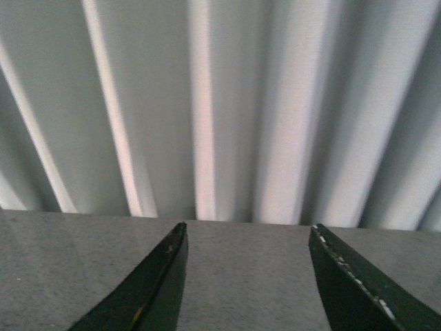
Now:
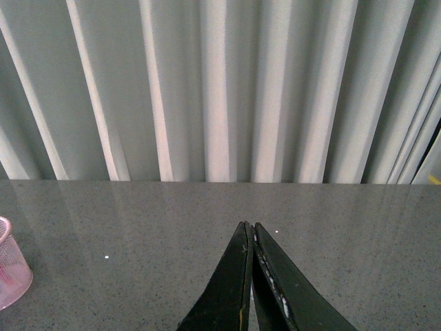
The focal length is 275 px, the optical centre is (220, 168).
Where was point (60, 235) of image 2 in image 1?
[66, 310]
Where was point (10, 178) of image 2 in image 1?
[2, 208]
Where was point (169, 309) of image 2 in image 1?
out of view
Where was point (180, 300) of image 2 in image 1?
out of view
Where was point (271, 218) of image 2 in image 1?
hidden
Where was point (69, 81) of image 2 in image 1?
[78, 88]
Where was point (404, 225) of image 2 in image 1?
out of view
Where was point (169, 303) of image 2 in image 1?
out of view
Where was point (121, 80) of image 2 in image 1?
[149, 87]
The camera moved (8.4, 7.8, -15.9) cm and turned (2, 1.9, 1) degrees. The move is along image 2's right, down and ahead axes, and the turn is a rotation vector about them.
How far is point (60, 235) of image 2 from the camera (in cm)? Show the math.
Match in image 1: (66, 310)
Lens distortion: small
With the camera's turn undone = (66, 310) rotated by (-2, -1.9, -1) degrees = (53, 328)
Parallax in y = 328 - 235 = 93 px
Pixels from centre = 328 - 168 = 160 px
Depth = (focal length * move down - pixels from centre * move ahead) / parallax = (275 * 7.8 - 160 * (-15.9)) / 93 = (2145 - (-2544)) / 93 = 4689 / 93 = 50.4 cm
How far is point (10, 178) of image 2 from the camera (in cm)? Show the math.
Match in image 1: (2, 208)
Lens distortion: small
With the camera's turn undone = (2, 208) rotated by (-2, -1.9, -1) degrees = (-14, 223)
Parallax in y = 223 - 178 = 45 px
Pixels from centre = 223 - 168 = 55 px
Depth = (focal length * move down - pixels from centre * move ahead) / parallax = (275 * 7.8 - 55 * (-15.9)) / 45 = (2145 - (-874.5)) / 45 = 3019.5 / 45 = 67.1 cm
